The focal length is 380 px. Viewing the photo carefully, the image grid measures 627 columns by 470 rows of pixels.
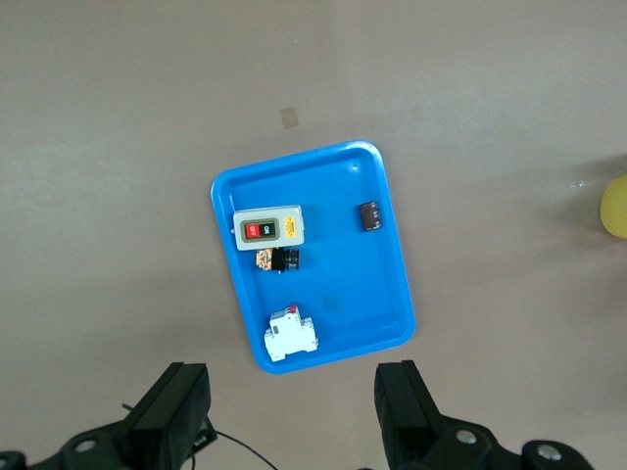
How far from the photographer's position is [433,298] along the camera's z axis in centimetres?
63.2

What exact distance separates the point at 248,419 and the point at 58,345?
337 millimetres

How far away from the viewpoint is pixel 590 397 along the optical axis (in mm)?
670

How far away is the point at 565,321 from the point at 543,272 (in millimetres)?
99

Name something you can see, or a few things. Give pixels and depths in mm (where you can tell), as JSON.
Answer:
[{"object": "tape", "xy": [615, 207]}, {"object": "blue tray", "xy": [393, 284], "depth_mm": 613}]

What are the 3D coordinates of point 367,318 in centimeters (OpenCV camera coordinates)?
(8.5, 13.2, 63.2)

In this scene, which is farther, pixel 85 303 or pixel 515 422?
pixel 515 422

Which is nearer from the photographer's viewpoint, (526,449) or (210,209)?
(526,449)

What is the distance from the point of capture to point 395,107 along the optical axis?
1.921 feet

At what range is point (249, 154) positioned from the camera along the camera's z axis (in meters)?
0.587

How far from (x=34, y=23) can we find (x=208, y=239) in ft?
1.302

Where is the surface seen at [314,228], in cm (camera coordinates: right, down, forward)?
(-0.3, -1.7, 60.7)

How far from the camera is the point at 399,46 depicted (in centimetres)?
57.3

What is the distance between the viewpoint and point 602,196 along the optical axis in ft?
2.027

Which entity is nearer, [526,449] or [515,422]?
[526,449]

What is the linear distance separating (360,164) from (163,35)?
0.351 meters

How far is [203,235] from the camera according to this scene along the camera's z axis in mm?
602

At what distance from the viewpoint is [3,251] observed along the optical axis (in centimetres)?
59.3
